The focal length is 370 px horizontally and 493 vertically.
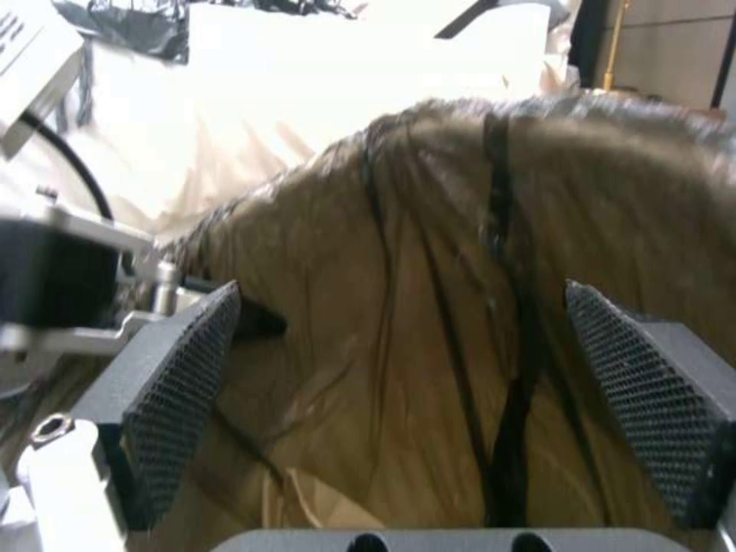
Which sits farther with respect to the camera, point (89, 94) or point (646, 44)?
point (646, 44)

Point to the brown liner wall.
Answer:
[460,229]

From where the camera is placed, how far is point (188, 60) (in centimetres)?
60.2

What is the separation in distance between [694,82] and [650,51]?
0.507ft

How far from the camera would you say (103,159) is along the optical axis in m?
0.559

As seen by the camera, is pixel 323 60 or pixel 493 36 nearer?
pixel 323 60

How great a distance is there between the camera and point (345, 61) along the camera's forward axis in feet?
2.537

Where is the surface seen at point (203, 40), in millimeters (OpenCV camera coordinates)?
(-271, -292, 616)

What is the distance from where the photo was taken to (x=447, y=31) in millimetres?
1060

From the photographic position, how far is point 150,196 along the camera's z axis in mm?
612

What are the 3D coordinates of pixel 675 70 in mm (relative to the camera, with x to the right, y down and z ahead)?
(1011, -502, 1207)

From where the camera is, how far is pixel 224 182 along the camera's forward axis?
677mm

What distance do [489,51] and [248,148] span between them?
696 mm

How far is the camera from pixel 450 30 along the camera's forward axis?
1.062 meters

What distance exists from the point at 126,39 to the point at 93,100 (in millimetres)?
83

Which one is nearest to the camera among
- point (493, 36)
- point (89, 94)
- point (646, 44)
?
point (89, 94)

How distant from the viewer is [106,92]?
0.548 metres

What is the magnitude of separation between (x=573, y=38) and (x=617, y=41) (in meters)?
0.229
